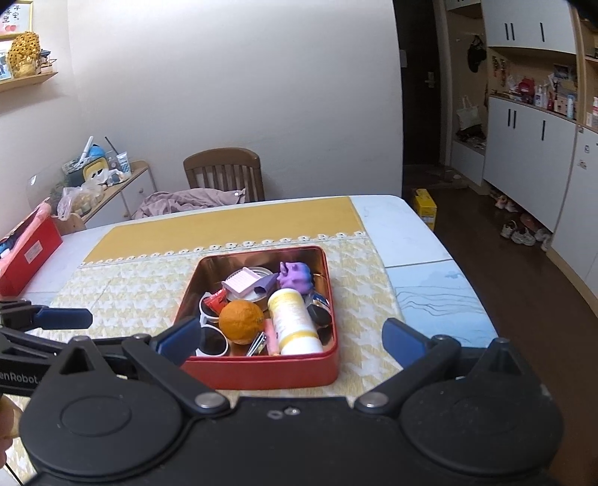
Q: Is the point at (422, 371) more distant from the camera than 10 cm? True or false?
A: False.
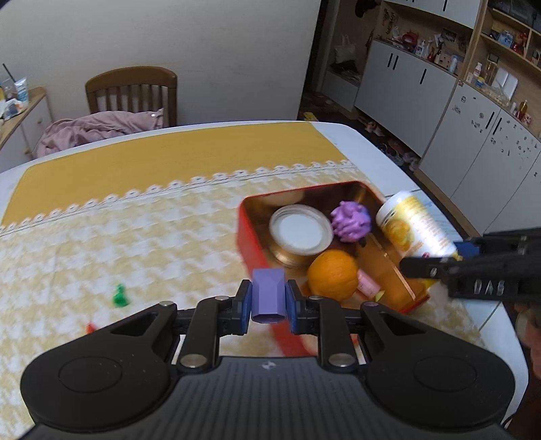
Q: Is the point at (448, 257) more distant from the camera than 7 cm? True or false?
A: True.
